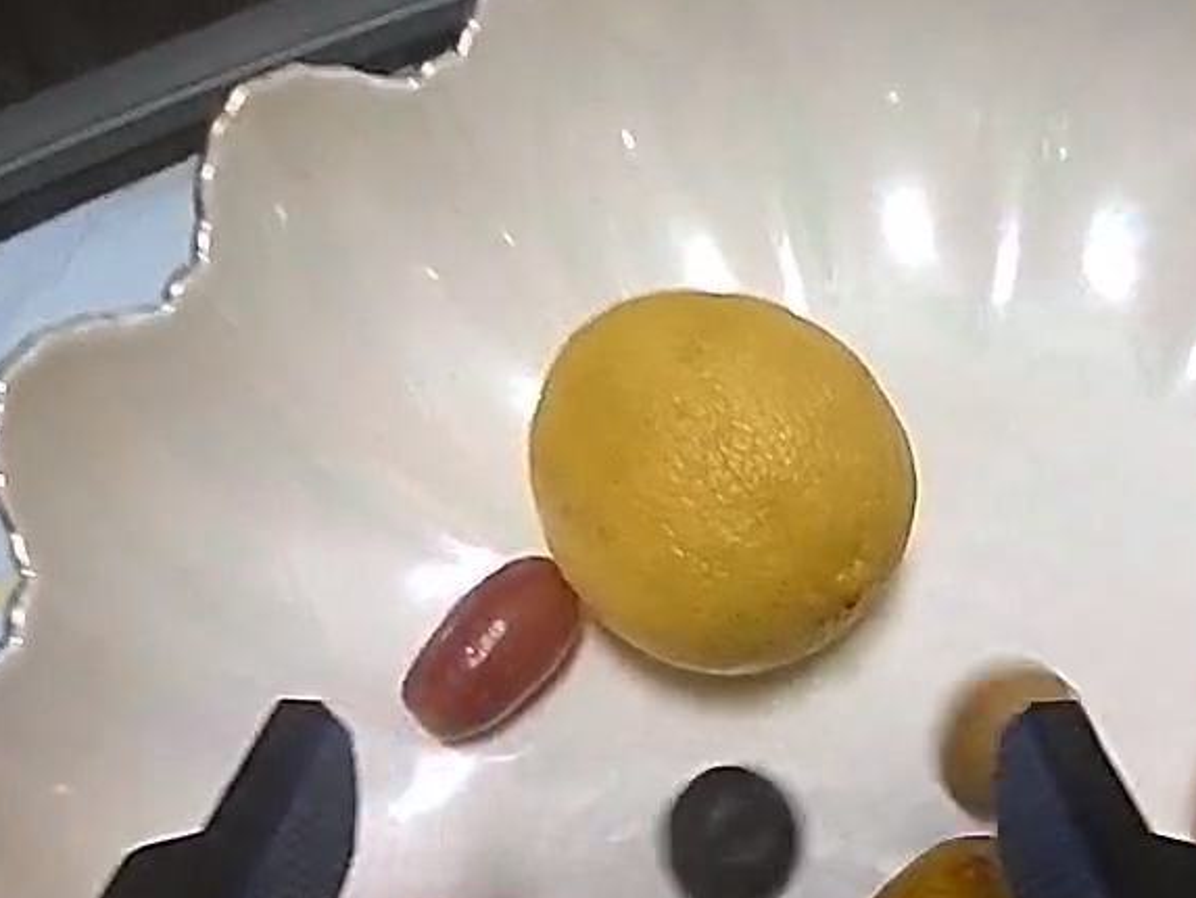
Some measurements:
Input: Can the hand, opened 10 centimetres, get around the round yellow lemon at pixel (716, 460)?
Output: yes
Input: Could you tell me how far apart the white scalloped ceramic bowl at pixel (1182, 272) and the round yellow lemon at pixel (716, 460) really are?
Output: 10.9 centimetres
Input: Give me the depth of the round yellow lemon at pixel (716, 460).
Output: About 17.2 centimetres from the camera.
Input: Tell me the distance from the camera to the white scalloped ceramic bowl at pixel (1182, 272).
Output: The camera is 22.7 centimetres from the white scalloped ceramic bowl at pixel (1182, 272).
